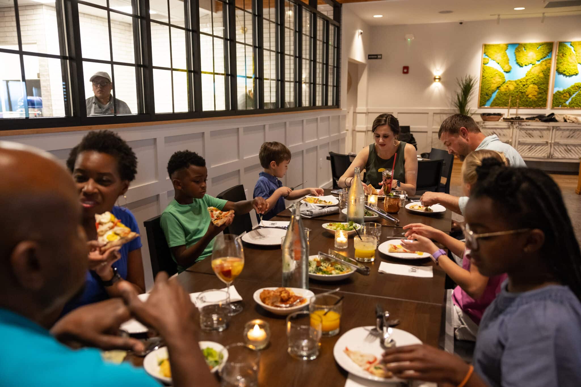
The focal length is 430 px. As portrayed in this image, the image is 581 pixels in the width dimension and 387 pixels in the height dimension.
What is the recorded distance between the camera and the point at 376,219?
2580 millimetres

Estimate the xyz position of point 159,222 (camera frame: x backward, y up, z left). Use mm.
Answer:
(-2082, -141, 639)

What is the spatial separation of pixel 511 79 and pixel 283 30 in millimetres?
6298

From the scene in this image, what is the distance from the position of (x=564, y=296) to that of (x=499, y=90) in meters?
9.71

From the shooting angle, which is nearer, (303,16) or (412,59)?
(303,16)

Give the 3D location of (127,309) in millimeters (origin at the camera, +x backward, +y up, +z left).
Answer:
(-861, -235, 330)

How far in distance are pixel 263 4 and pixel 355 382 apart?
4838 mm

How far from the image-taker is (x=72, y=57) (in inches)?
102

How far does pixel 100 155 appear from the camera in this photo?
157cm

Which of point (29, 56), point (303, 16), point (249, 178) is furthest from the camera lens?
point (303, 16)

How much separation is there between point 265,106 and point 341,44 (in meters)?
3.33

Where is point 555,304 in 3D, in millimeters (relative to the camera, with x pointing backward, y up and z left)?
(-953, -248, -593)

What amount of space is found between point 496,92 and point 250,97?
6.90 metres

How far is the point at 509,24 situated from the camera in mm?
9156

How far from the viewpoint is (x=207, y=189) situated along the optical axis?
3861 mm

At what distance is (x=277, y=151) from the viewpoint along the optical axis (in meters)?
3.19

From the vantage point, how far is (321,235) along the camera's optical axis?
7.29ft

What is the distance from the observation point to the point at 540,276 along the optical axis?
102 centimetres

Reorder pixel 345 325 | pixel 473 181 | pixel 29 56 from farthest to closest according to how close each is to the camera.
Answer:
1. pixel 29 56
2. pixel 473 181
3. pixel 345 325

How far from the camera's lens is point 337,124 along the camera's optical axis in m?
8.12

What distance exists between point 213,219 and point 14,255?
1.51 m

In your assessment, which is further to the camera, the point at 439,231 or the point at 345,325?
the point at 439,231

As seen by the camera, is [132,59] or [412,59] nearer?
[132,59]
